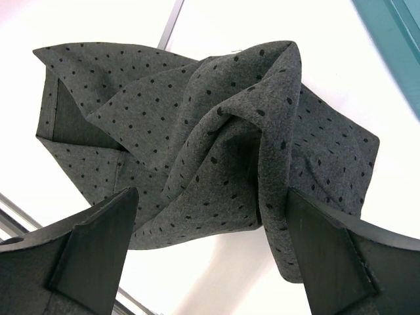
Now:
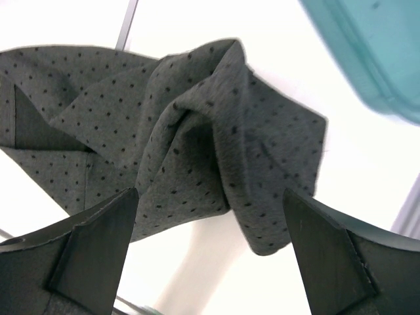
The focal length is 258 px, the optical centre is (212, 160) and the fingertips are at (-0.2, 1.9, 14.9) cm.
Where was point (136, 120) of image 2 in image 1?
[171, 121]
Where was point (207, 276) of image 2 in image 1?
[229, 293]
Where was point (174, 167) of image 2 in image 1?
[210, 177]
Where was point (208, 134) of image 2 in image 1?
[249, 144]
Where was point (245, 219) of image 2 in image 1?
[277, 243]
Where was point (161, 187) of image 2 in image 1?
[193, 197]
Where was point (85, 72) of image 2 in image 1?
[126, 70]
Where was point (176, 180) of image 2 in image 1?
[210, 192]
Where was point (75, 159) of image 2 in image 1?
[107, 156]
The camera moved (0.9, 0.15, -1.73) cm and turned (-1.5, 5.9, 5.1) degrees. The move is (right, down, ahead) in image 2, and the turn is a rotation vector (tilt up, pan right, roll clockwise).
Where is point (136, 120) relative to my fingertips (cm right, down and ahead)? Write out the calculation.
Match in image 1: (171, 121)
Lens distortion: small
Corrected for the turn = (171, 121) rotated by (1.5, -5.9, -5.1) degrees = (139, 118)
Shift in x = 139 - 136 = 3 px, too small to triangulate
Depth: about 28.7 cm
Right of the camera: about -8.6 cm
Down from the camera: about -4.5 cm
Offset = (right, down, depth) - fingertips = (-8.6, -4.5, 28.7) - (-0.2, 1.9, 14.9) = (-8.4, -6.4, 13.8) cm
If I closed now, would that point be between the fingertips? no
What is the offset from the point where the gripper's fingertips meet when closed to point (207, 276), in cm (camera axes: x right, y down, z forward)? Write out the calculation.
Match in image 1: (229, 293)
Lens distortion: small
Corrected for the turn = (229, 293) rotated by (1.5, -5.9, -5.1) degrees = (214, 283)
Shift in x = 214 - 207 = 7 px, too small to triangulate
Depth: about 34.6 cm
Right of the camera = (x - centre x) * depth / focal length = (207 - 212) * 34.6 / 258 = -0.7 cm
Down from the camera = (y - centre y) * depth / focal length = (276 - 160) * 34.6 / 258 = 15.6 cm
Offset = (right, down, depth) - fingertips = (-0.7, 15.6, 34.6) - (-0.2, 1.9, 14.9) = (-0.5, 13.7, 19.7) cm
If I closed now, would that point be between the fingertips? no
